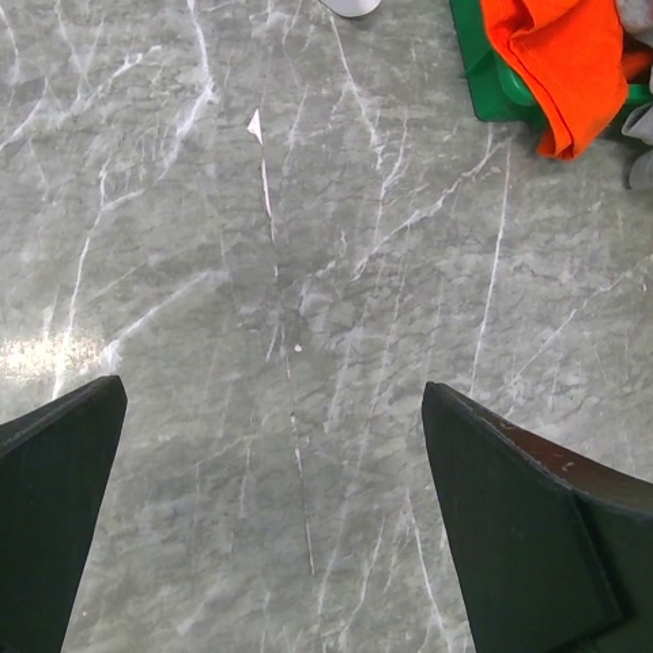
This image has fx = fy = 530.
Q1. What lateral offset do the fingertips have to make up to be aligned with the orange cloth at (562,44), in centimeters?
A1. About 19.9 centimeters to the right.

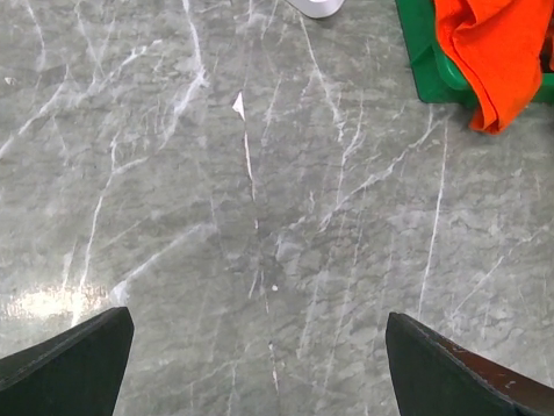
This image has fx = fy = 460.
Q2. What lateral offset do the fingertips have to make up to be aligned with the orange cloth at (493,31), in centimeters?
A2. About 19.8 centimeters to the right.

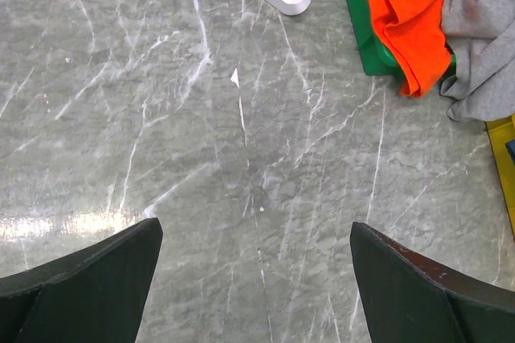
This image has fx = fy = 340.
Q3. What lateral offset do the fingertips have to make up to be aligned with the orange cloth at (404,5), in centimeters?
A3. About 16.4 centimeters to the right.

